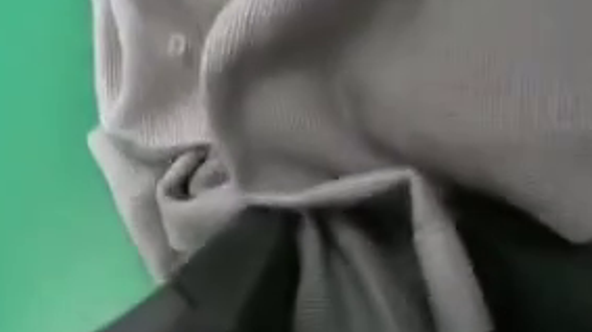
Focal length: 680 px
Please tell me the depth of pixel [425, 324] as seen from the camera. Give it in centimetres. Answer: Around 10.4 centimetres.
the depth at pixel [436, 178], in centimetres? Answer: Around 10.3 centimetres.
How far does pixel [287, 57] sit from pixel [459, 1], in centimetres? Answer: ~2.7 centimetres
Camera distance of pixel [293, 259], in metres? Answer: Somewhere near 0.093 metres.
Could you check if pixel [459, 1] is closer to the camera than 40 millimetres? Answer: No
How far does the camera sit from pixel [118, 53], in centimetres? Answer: I'd say 12.7 centimetres.
